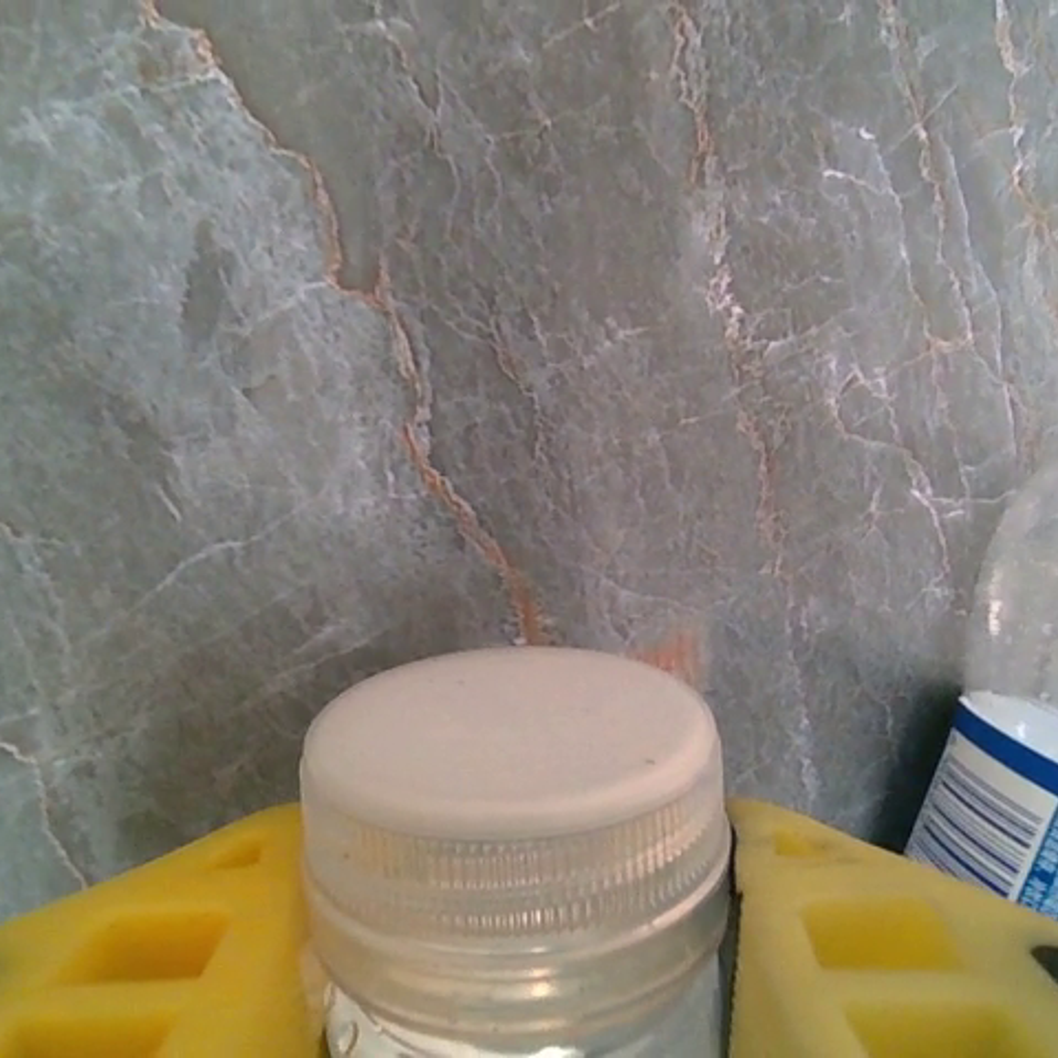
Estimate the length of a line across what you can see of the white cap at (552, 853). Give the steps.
True size ≈ 3.8 cm
Edge pixels: (303, 853), (730, 853)
Apparent size = 730 − 303 = 427 px
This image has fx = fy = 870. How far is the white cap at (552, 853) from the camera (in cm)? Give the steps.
Distance from the camera = focal length × true size / apparent size = 870 × 3.8 / 427 = 7.7 cm
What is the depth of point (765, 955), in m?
0.07
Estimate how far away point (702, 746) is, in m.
0.08
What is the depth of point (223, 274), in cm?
8.9
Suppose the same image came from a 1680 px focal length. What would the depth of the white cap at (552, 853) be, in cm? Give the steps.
Distance from the camera = focal length × true size / apparent size = 1680 × 3.8 / 427 = 15.0 cm
